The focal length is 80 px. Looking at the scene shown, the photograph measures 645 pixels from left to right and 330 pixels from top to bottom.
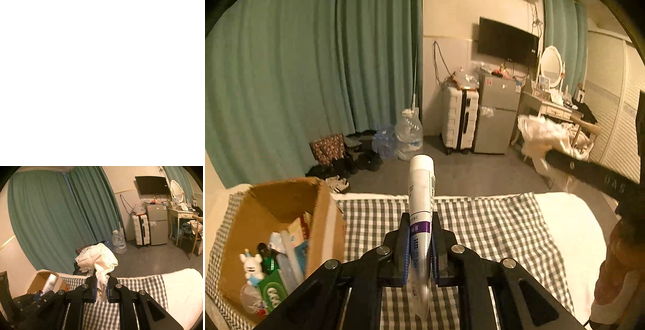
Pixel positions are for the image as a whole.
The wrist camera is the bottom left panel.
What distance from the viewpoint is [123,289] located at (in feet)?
0.24

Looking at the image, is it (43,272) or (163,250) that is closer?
(43,272)

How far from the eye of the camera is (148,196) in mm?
1016

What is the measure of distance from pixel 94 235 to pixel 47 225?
1.24 m

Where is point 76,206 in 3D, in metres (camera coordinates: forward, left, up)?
(1.565, 0.576, 1.043)

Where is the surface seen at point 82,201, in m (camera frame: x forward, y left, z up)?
(1.512, 0.437, 1.108)

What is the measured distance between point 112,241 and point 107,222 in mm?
566

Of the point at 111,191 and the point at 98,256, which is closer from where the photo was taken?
the point at 98,256

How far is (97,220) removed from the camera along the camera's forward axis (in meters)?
1.70

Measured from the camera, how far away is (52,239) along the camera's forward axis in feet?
3.45

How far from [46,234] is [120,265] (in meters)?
1.25

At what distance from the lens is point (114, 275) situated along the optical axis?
3.545ft

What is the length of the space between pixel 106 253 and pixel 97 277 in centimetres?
4.8

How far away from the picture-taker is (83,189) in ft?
4.23

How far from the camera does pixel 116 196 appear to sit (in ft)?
4.28

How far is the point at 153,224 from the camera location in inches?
41.06
